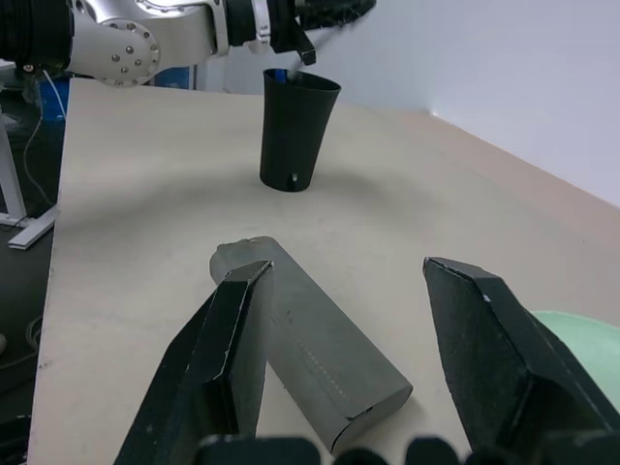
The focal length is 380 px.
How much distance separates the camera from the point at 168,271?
27.6 cm

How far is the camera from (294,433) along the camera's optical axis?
0.628 feet

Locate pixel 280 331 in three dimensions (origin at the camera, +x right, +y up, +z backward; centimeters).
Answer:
(-1.4, -5.5, -21.7)

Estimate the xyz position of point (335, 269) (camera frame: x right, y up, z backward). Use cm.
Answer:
(2.5, -3.0, -31.7)

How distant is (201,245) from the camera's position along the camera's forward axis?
0.31 meters

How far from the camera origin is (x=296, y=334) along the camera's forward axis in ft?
0.70

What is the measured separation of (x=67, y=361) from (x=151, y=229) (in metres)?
0.14

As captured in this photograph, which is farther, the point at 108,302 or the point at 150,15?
the point at 150,15

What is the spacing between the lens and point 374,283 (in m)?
0.31

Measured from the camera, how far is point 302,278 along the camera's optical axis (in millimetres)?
254

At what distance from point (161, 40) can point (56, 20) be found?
0.236 ft

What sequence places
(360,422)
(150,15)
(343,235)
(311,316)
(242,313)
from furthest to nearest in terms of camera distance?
(343,235), (150,15), (311,316), (360,422), (242,313)

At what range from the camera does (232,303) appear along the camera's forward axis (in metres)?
0.07

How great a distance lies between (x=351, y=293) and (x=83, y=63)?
0.857 feet

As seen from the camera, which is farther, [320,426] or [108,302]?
[108,302]

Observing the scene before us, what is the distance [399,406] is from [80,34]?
0.32 m

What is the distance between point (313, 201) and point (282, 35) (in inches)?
6.46

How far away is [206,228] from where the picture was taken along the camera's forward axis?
0.33 m

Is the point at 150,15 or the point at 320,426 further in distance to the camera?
the point at 150,15

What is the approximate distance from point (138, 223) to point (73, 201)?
6.4cm

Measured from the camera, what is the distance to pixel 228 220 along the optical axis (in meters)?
0.35

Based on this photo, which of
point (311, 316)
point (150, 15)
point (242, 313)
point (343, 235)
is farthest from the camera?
point (343, 235)

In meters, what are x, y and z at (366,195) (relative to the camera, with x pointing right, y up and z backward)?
(0.072, 0.046, -0.454)
